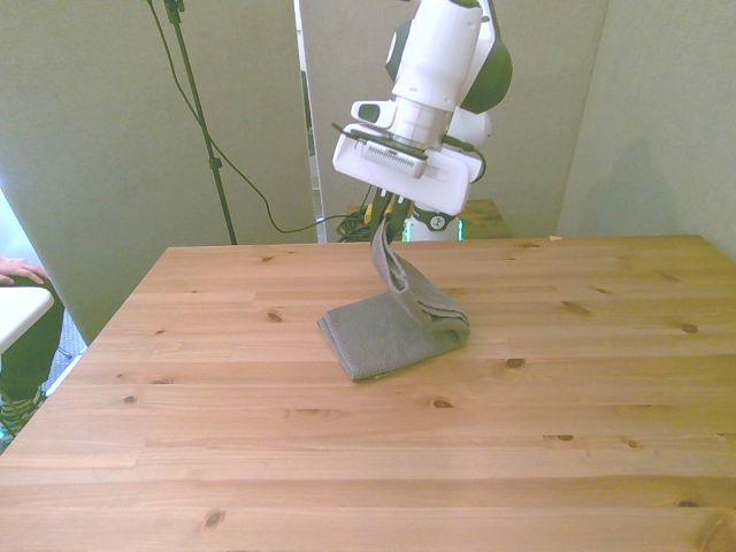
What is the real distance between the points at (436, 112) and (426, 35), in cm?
8.8
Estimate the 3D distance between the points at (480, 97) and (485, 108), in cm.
2.5
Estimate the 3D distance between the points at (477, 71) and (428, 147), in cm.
13.6
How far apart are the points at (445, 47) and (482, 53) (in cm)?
11.8
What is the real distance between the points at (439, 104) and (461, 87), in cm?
9.6
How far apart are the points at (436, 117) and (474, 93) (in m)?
0.110
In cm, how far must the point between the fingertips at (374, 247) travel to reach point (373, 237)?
2.2
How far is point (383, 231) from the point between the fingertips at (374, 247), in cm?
3.7
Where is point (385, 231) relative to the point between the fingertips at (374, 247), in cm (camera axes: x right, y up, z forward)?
1.7, 2.2, -2.7
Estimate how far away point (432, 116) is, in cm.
57.0
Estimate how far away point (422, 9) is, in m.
0.540
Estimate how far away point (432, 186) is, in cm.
61.3
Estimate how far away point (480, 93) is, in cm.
63.9
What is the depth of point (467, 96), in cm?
64.5
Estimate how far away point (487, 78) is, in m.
0.627
